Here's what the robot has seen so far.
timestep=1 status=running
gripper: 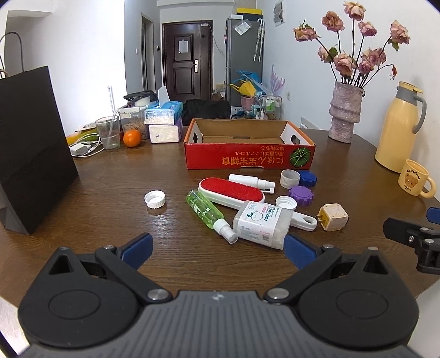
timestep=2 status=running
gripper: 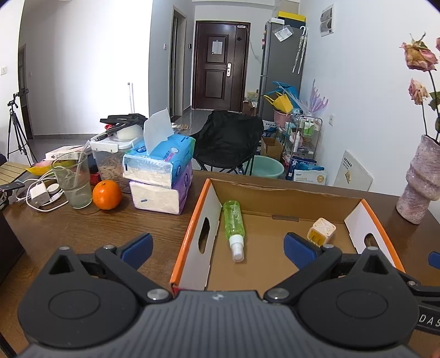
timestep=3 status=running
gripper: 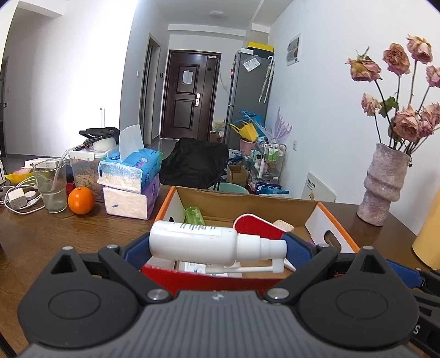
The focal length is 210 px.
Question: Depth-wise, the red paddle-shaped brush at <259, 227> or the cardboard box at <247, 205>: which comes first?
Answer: The red paddle-shaped brush is in front.

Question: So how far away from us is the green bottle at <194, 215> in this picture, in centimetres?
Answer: Estimated at 39.6 centimetres.

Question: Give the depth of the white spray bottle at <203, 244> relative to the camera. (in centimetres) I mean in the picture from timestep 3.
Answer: Approximately 12.8 centimetres.

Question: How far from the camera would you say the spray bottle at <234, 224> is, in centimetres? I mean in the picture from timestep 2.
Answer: Estimated at 34.0 centimetres.

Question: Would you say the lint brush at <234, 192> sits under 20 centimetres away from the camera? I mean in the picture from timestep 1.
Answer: nope

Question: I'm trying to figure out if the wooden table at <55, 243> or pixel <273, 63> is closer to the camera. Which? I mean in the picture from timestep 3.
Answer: Pretty sure it's the wooden table at <55, 243>.

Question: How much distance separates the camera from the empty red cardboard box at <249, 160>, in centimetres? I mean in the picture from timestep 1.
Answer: About 49.5 centimetres.

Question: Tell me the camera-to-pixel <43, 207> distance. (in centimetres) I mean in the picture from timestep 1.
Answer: 34.1 centimetres or so.

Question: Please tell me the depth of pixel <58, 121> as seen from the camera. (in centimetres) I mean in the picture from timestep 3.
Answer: Looks like 225.0 centimetres.

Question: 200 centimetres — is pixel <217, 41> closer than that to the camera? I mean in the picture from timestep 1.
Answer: nope

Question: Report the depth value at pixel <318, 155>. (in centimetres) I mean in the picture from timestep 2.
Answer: It's 182.8 centimetres away.

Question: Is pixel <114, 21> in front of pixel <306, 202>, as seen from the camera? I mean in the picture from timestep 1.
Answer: nope

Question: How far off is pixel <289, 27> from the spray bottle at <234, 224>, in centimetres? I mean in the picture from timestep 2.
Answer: Estimated: 292.6 centimetres.

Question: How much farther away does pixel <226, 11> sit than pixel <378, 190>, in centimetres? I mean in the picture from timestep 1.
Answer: Roughly 297.8 centimetres.

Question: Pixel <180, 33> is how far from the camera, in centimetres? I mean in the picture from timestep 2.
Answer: Looks like 307.8 centimetres.

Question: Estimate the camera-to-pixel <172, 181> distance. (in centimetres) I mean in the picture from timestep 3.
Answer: Roughly 152.4 centimetres from the viewpoint.

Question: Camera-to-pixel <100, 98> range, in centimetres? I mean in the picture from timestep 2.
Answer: 237.0 centimetres.

